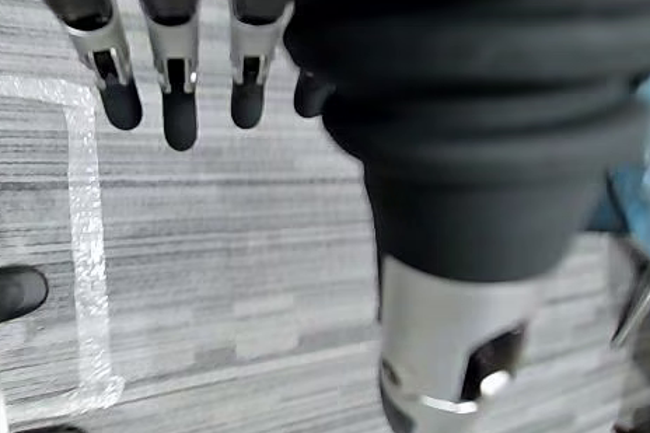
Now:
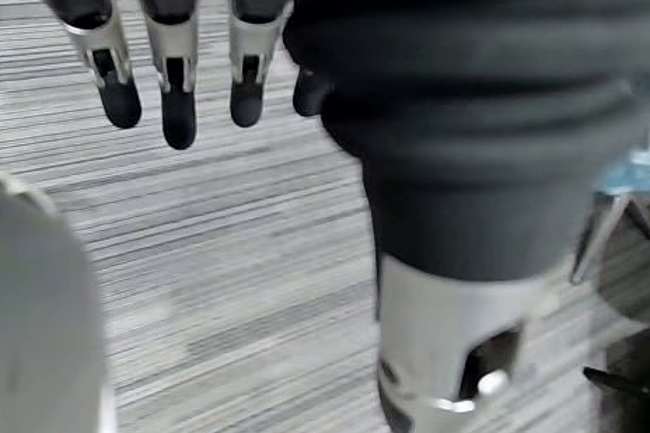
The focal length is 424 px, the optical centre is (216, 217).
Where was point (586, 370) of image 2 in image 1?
[615, 428]
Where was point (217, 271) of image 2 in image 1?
[332, 277]
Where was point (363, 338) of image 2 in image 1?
hidden
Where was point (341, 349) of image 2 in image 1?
hidden
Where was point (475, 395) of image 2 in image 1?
on the gripper
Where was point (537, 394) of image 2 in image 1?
out of view
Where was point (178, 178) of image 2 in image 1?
[313, 193]
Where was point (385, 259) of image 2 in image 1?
on the gripper
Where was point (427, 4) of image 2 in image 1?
on the gripper
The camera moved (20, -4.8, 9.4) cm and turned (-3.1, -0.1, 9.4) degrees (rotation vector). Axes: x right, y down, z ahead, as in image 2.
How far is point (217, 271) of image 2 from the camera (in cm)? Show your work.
Same point in image 1: (332, 277)
Lens distortion: small
Corrected for the turn = (332, 277) rotated by (3.1, 0.1, -9.4) degrees = (339, 234)
Parallax in x = 339 - 217 = 122 px
Pixels from centre = 339 - 216 = 123 px
Depth = (focal length * move right - pixels from centre * move ahead) / parallax = (424 * 20 - 123 * 9.4) / 122 = (8480 - 1156.2) / 122 = 7323.8 / 122 = 60.0 cm
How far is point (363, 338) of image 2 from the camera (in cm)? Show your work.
Same point in image 1: hidden, so can't triangulate
Depth ≈ 69.1 cm
